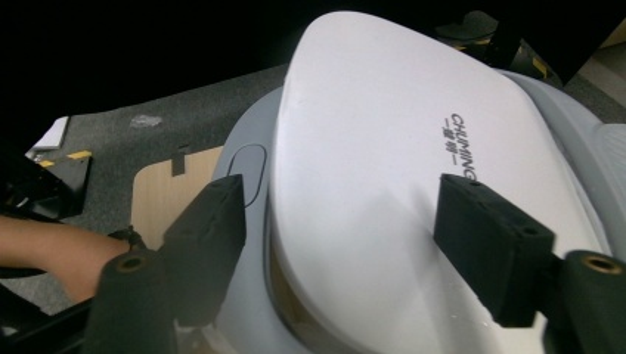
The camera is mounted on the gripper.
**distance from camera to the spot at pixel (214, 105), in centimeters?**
I'd estimate 154.4 cm.

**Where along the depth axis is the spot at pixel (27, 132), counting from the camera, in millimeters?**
About 1278 mm from the camera.

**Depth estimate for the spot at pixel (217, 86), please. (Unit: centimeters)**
Close to 162.2 cm.

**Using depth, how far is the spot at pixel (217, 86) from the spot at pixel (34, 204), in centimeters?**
Straight line: 92.8 cm.

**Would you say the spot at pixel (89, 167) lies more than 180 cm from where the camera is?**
No.

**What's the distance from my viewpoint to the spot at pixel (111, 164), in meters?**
I'd estimate 1.397 m.

